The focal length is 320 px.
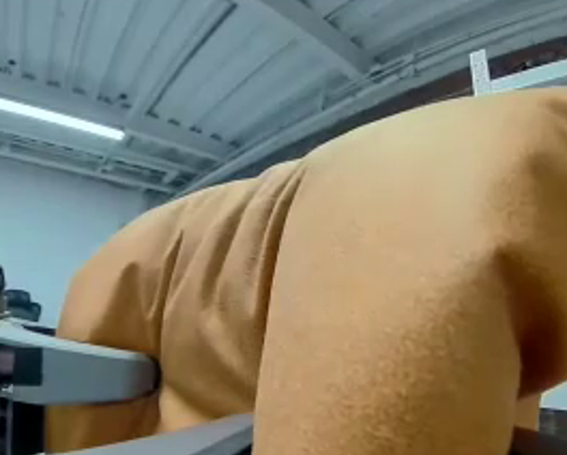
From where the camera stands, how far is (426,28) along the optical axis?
1714 millimetres

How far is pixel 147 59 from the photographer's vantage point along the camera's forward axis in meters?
2.321

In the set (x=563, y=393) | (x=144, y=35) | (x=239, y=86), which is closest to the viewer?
(x=563, y=393)

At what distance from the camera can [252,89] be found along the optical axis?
8.634ft

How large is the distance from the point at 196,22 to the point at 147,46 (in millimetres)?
477

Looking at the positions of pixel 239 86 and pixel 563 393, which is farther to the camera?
pixel 239 86

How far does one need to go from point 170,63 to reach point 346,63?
1331mm

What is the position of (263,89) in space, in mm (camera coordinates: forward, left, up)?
(2619, 195, 1132)

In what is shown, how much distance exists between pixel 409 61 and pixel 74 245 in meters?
4.324

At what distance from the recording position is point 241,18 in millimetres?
1891

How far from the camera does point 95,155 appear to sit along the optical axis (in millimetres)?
3792

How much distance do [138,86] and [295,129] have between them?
142.3 centimetres

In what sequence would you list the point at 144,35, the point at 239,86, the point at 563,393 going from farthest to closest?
1. the point at 239,86
2. the point at 144,35
3. the point at 563,393

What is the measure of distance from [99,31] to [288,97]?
1.502 m

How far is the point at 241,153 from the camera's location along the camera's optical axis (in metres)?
3.086

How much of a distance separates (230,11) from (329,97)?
852mm

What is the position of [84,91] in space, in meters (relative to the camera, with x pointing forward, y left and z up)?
(2.732, 1.808, 1.205)

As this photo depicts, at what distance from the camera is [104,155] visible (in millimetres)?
3670

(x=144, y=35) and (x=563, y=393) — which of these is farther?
(x=144, y=35)

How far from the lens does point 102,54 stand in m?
2.269

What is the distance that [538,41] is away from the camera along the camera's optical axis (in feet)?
3.924

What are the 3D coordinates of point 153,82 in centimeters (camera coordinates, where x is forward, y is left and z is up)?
(260.3, 109.9, 118.1)
